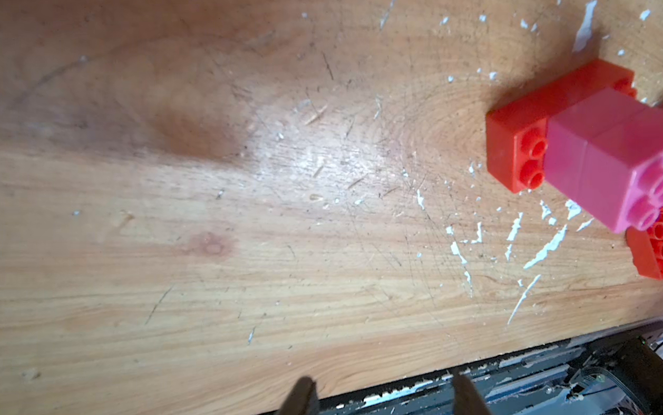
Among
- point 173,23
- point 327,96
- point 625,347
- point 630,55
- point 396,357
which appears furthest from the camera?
point 625,347

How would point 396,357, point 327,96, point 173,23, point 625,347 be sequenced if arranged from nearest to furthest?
point 173,23 → point 327,96 → point 396,357 → point 625,347

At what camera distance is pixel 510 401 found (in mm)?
375

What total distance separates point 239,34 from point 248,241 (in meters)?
0.070

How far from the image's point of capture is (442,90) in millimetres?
130

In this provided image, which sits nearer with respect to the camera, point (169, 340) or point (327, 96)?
point (327, 96)

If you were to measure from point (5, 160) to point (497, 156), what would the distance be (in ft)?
0.533

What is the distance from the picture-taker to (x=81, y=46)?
0.305ft

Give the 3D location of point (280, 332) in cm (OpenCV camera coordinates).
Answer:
(-2.3, 5.6, 17.7)

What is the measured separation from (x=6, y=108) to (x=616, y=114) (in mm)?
186

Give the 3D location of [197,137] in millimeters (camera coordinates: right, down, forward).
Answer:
(-39, -20, 113)

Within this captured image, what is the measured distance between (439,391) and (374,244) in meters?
0.195

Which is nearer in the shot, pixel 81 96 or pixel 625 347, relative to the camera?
pixel 81 96

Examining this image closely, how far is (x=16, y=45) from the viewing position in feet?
0.294

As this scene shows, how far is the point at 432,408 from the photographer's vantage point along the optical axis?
308mm

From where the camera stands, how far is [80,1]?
0.289 ft

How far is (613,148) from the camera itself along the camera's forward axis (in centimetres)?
10.9

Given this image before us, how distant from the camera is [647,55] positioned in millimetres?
154

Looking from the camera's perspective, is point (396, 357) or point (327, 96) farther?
point (396, 357)

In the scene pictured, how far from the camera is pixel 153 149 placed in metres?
0.112

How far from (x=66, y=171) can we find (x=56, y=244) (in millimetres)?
25

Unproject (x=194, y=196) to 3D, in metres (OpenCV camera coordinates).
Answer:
(-0.044, -0.004, 0.124)

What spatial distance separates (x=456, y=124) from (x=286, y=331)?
0.395 feet
